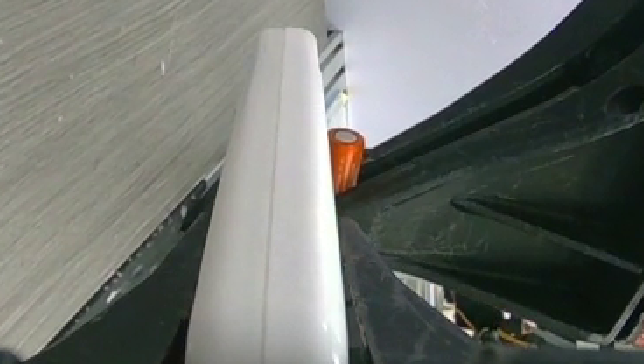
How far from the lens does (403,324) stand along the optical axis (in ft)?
0.291

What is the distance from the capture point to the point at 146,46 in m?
0.461

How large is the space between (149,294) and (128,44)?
371 mm

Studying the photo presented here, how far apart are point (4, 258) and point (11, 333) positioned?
39mm

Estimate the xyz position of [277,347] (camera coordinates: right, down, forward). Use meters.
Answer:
(-0.004, 0.016, 0.073)

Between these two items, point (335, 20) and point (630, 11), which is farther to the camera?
point (335, 20)

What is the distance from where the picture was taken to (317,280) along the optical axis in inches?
3.18

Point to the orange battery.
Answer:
[345,156]

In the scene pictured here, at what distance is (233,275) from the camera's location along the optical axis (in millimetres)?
80

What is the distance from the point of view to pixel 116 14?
426 millimetres

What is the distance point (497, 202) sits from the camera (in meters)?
0.191

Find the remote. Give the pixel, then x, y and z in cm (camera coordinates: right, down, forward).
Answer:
[272,231], at (-0.6, 0.6, 8.8)

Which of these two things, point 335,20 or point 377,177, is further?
point 335,20

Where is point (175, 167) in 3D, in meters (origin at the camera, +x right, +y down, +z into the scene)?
(-0.101, -0.011, 0.514)

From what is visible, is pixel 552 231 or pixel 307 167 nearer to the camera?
pixel 307 167

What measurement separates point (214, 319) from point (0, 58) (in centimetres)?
30.6

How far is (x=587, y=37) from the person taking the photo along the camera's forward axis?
18.8 centimetres

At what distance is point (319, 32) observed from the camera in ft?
2.616
